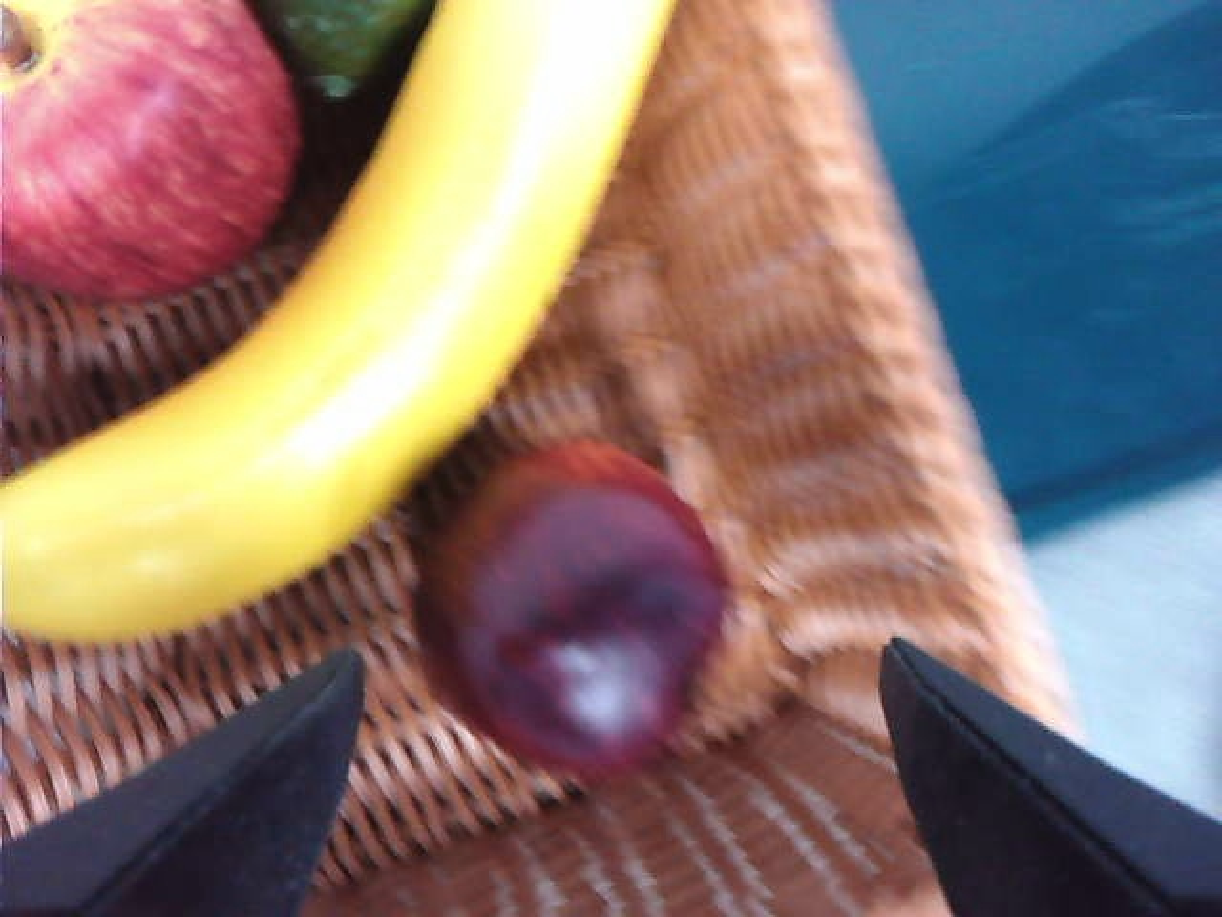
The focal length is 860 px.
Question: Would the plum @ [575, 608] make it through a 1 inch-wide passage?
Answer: no

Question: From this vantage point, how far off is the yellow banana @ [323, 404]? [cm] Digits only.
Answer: 15.8

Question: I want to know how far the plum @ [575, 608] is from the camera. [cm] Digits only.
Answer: 14.6

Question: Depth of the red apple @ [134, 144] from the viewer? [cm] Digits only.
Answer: 14.0

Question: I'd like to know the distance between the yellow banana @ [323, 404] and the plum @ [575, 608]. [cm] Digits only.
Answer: 6.0

